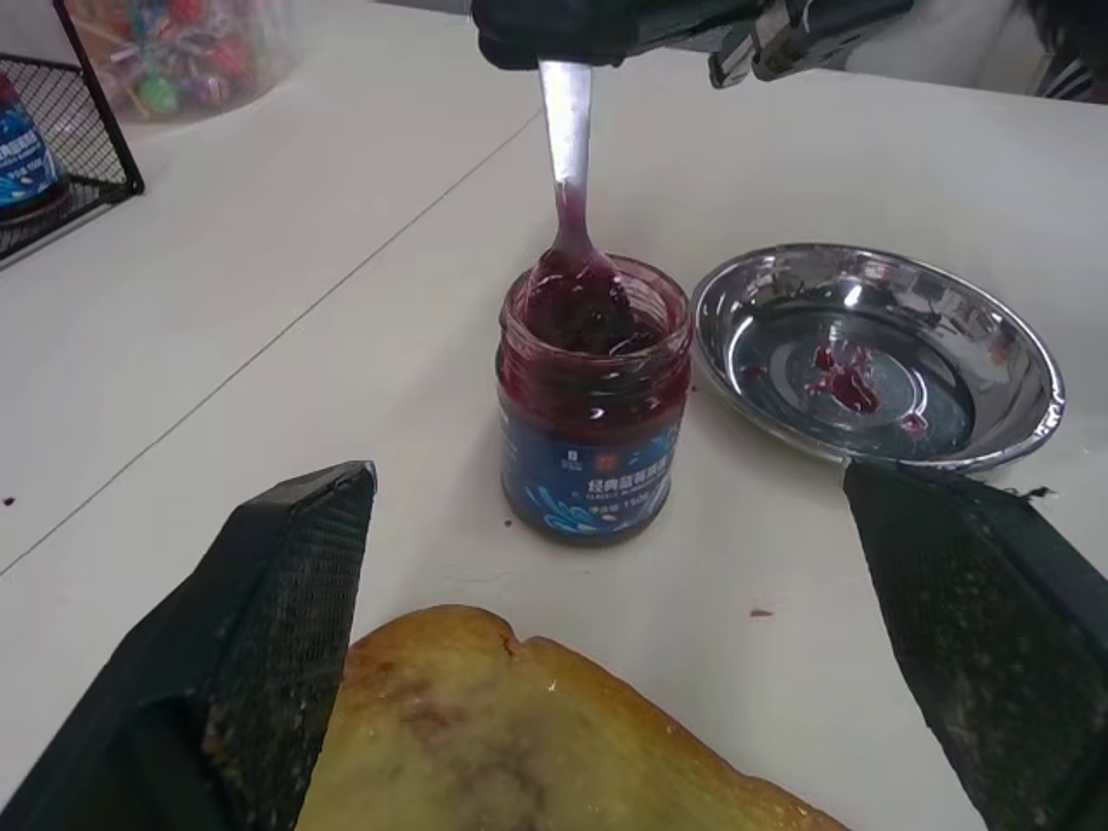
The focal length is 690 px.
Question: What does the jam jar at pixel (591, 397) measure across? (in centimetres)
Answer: My estimate is 5.4 cm.

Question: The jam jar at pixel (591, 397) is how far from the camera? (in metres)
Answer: It's 0.185 m away.

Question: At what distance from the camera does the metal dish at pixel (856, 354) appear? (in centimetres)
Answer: The camera is 29.7 cm from the metal dish at pixel (856, 354).

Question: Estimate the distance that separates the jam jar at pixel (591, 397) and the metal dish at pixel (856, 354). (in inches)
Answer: It's about 6.6 in.

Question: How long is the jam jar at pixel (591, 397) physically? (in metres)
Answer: Approximately 0.083 m.

